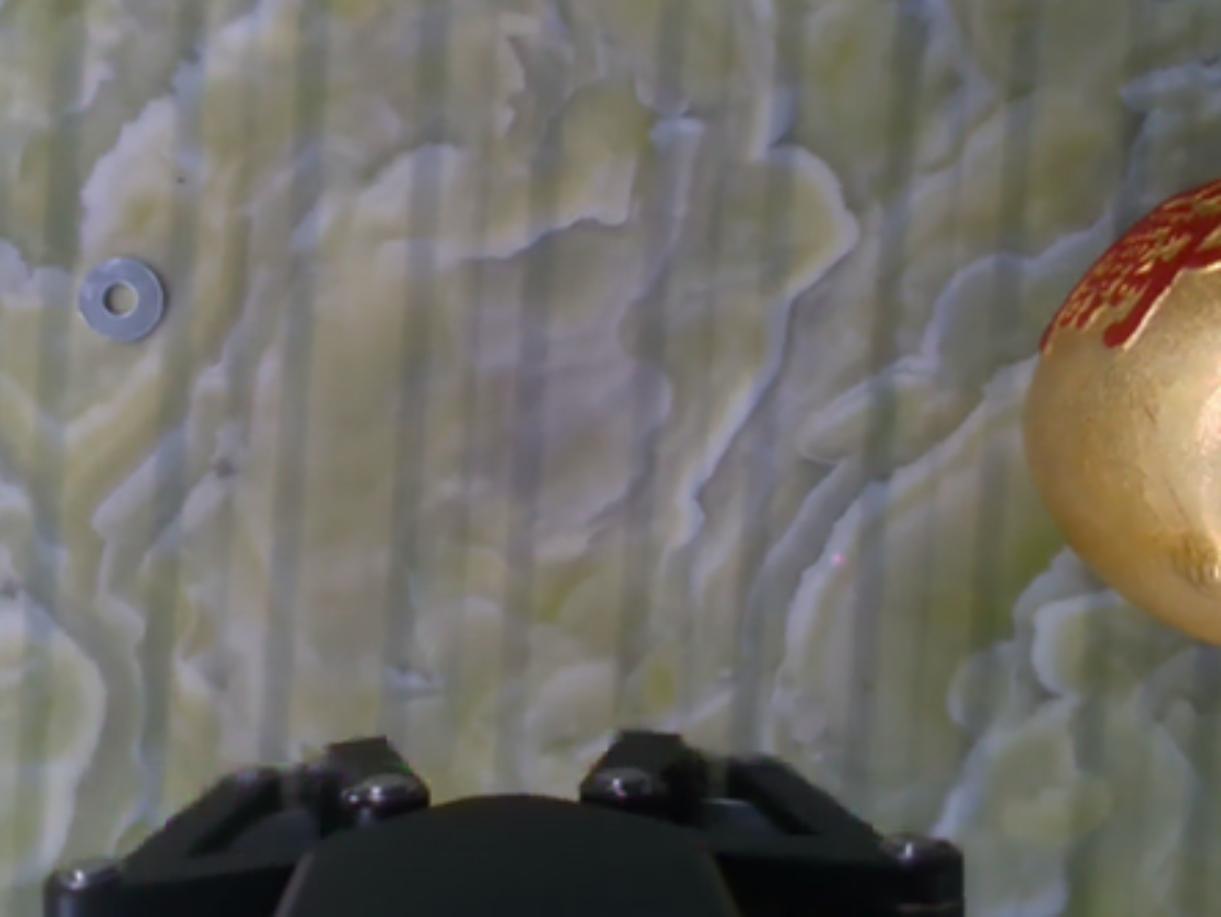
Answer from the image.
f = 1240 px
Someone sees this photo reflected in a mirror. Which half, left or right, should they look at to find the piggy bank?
Left.
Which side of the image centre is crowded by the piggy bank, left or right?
Right.
